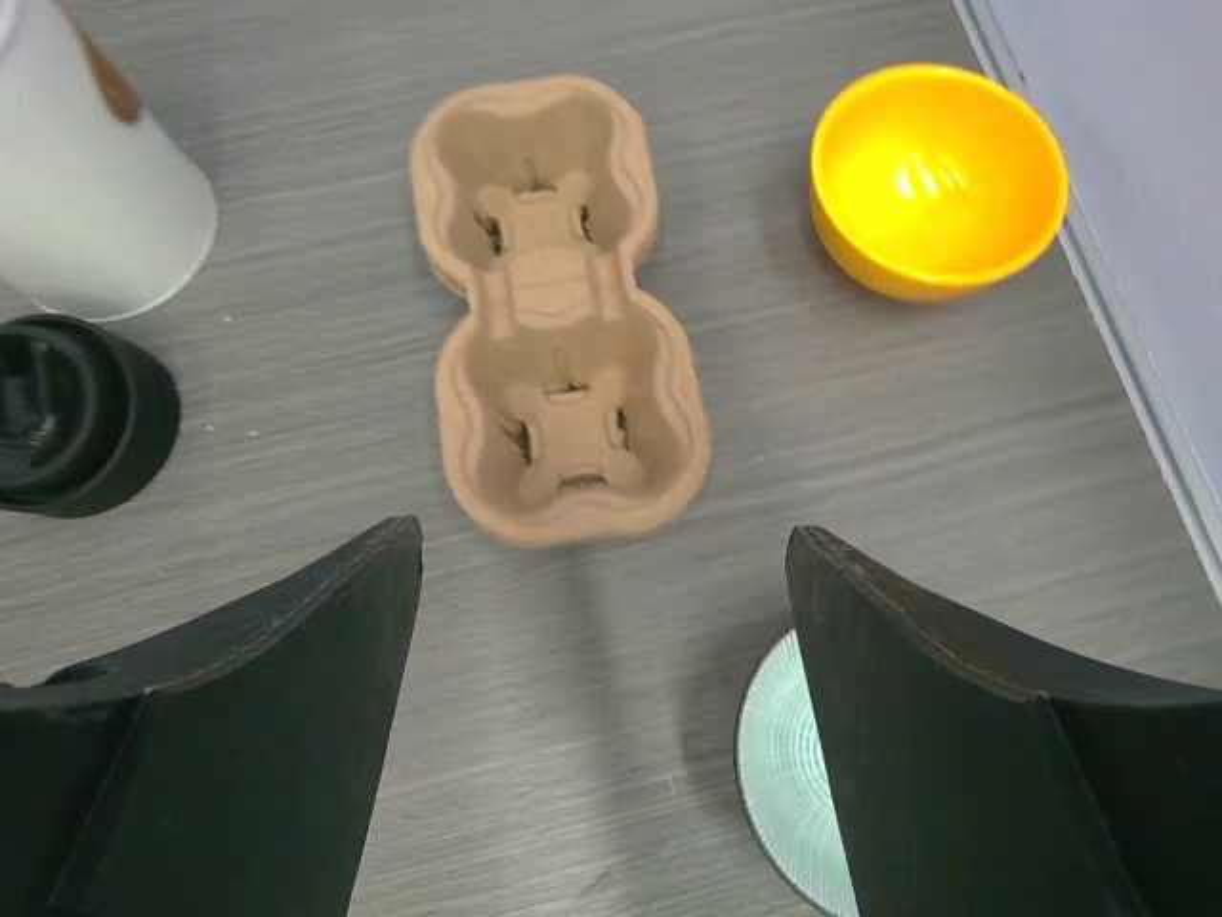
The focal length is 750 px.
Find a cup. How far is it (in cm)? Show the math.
Position in the image: (107, 211)
Edges: (108, 60), (108, 319)
Span in the image = 319 - 60 = 259 px
Actual span ≈ 12.0 cm
Depth = focal length * actual span / span in the image = 750 * 12.0 / 259 = 34.7 cm
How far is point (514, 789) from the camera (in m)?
0.309
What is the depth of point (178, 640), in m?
0.088
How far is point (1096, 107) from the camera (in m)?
0.379
